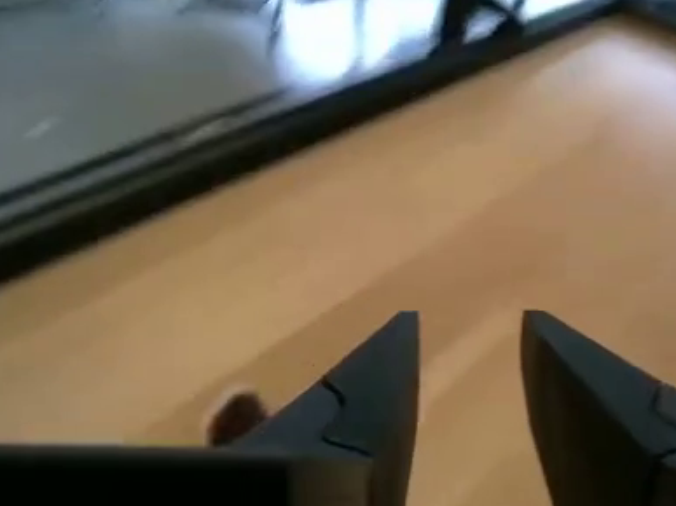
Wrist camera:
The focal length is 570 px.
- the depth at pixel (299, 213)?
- It's roughly 0.292 metres from the lens.
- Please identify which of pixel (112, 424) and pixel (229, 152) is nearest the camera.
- Going with pixel (112, 424).
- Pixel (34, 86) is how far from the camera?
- Looks like 1.993 metres.
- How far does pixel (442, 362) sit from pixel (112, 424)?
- ~0.125 metres
